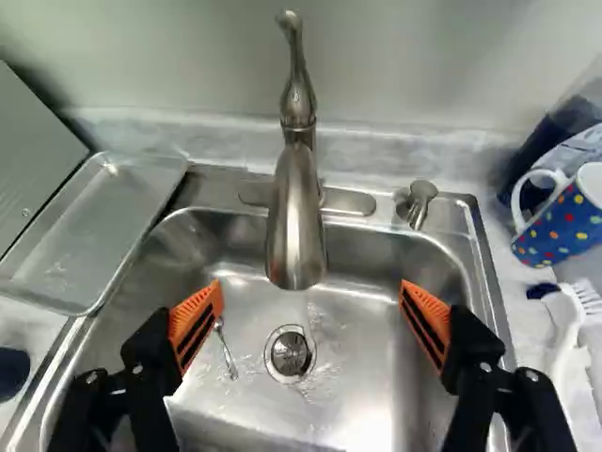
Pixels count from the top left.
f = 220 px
Suppose the shallow rectangular metal tray at <61, 267> and a cup placed at the exact middle of the image trade positions. Which way does the cup travel, right or left?
left
First claim: the faucet is closer to the camera than the drain. Second claim: the drain is closer to the camera than the faucet. Which should be rejected, the first claim or the second claim?
the second claim
